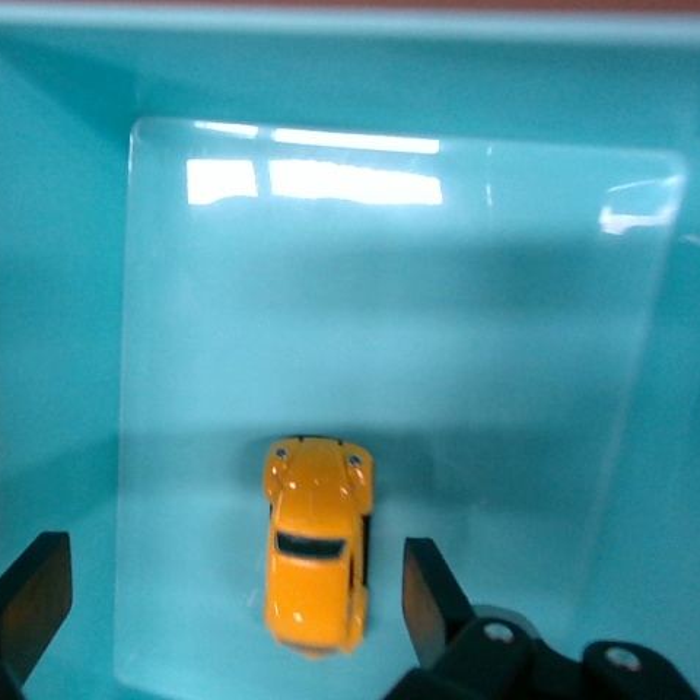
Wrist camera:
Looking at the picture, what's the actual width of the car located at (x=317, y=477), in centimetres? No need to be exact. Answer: 4 centimetres
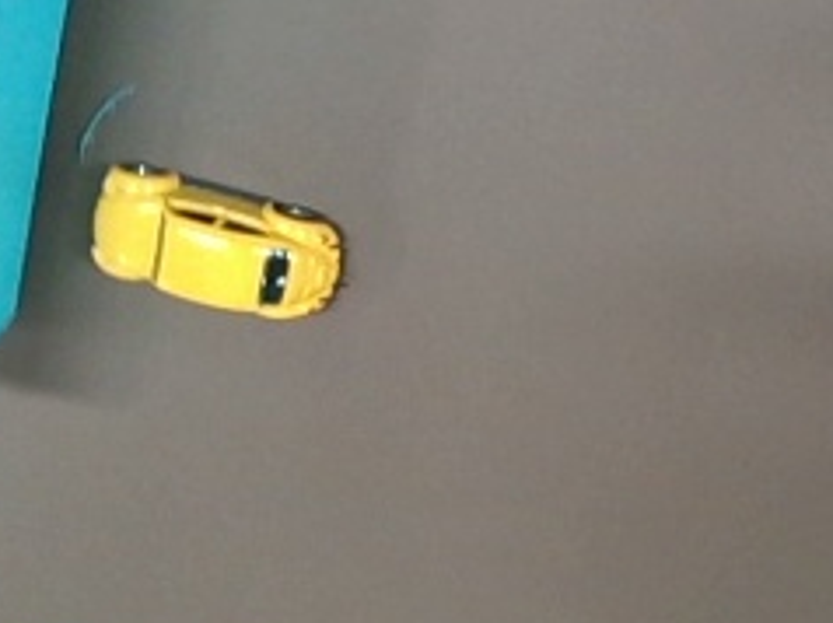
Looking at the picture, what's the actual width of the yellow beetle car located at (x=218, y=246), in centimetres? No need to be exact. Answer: 5 centimetres
